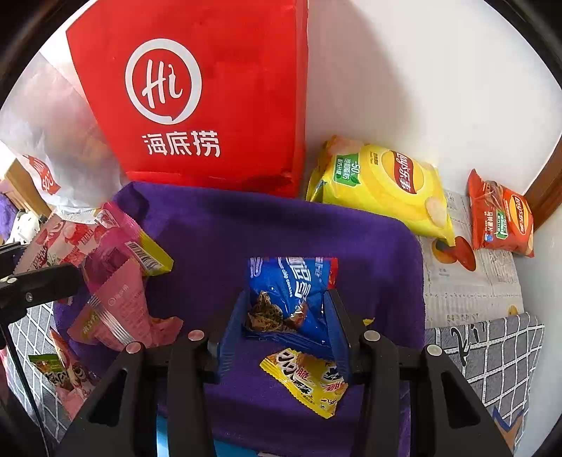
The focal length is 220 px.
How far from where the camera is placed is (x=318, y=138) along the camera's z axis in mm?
262

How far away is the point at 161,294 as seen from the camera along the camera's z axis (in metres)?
0.180

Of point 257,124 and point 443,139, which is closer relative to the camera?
point 257,124

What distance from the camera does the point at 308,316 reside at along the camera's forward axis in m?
0.109

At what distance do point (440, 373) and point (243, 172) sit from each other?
0.199 m

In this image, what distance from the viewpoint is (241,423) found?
0.121 meters

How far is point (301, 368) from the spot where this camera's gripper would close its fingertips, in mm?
47

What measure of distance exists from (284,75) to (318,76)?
4.76 inches

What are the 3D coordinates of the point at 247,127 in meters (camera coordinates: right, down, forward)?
(-0.029, -0.086, 0.150)

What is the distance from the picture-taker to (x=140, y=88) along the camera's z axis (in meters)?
0.120

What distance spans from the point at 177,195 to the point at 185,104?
0.357ft

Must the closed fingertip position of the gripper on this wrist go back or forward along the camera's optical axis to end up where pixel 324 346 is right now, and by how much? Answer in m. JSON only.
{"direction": "back", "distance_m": 0.025}

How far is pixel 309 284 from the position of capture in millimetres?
115

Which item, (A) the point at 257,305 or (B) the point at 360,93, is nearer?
(A) the point at 257,305

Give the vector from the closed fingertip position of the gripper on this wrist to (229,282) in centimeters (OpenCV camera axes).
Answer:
(-5.1, 0.2, 5.9)

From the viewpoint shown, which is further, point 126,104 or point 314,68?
point 314,68

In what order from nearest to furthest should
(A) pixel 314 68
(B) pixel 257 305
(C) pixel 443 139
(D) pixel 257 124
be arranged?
1. (B) pixel 257 305
2. (D) pixel 257 124
3. (A) pixel 314 68
4. (C) pixel 443 139

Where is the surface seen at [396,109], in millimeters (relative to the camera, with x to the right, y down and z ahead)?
(136, -159, 204)

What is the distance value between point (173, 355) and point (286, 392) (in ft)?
0.380

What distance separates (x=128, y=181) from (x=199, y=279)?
204 millimetres

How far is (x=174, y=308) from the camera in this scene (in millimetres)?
174

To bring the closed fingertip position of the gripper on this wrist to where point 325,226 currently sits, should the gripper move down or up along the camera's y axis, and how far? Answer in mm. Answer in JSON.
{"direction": "up", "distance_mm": 49}

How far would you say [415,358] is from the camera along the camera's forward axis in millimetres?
64

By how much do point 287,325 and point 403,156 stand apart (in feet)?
0.794

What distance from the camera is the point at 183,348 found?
0.066 m

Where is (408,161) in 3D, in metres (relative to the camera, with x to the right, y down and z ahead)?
(0.153, -0.097, 0.226)

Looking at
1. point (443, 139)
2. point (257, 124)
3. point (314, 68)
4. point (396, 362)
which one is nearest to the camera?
point (396, 362)
